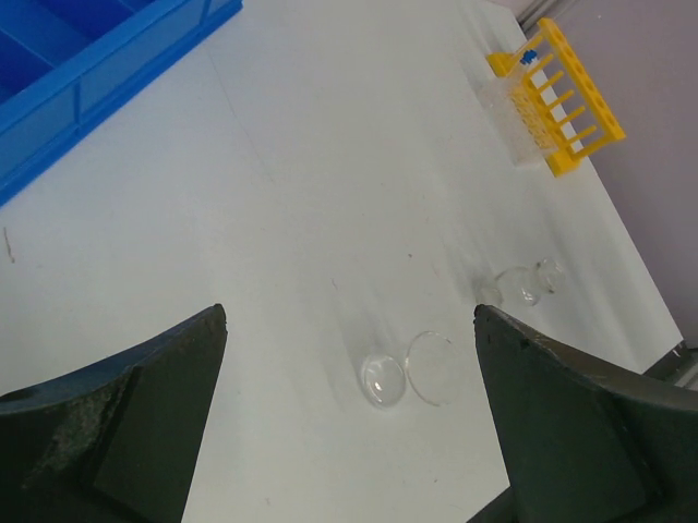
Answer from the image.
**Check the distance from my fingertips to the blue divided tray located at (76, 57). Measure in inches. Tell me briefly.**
9.5 in from the fingertips.

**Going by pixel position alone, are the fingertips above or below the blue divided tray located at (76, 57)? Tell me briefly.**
The fingertips appear below the blue divided tray located at (76, 57) in the frame.

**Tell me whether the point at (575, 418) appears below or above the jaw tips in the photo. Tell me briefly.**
The point at (575, 418) appears below the jaw tips in the photo.

